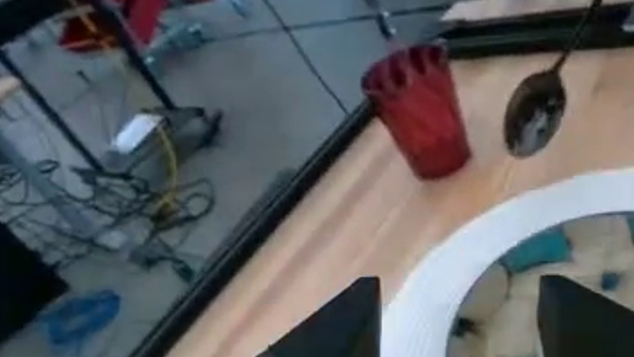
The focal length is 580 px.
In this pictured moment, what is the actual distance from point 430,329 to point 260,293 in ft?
0.639

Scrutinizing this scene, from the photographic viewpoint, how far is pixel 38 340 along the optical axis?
242.2 centimetres

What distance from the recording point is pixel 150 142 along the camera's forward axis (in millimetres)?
3357

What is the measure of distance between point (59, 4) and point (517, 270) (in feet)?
9.282

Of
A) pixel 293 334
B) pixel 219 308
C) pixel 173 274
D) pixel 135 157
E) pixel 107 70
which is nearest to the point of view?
pixel 293 334

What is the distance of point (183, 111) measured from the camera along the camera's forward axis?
3.447 metres

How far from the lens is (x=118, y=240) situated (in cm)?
283.4

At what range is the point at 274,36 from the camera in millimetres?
4169

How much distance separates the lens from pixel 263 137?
305.7 centimetres

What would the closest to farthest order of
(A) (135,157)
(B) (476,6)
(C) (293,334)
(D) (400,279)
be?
(C) (293,334)
(D) (400,279)
(B) (476,6)
(A) (135,157)

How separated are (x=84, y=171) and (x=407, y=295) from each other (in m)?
3.170

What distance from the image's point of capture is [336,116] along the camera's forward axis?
9.457 ft

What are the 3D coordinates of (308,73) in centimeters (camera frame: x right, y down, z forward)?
(-4.0, -61.6, 348.5)

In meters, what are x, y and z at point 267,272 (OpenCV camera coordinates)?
(-0.047, 0.094, 0.584)

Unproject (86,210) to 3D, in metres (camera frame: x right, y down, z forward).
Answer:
(-1.126, 0.164, 3.053)

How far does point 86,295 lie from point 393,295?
2329 millimetres

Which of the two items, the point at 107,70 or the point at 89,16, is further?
the point at 107,70

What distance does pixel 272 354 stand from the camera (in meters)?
0.074

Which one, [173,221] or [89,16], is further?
[89,16]

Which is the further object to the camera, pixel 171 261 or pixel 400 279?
pixel 171 261

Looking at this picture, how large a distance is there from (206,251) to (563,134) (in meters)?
2.023

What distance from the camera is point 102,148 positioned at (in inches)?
136.41

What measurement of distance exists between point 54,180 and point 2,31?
699mm
